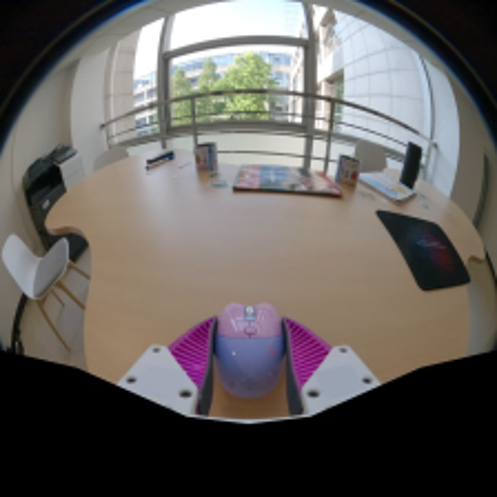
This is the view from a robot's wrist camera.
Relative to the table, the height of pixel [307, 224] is 0.0 inches.
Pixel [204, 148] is 3.0 inches above the table.
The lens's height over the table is 7.7 inches.
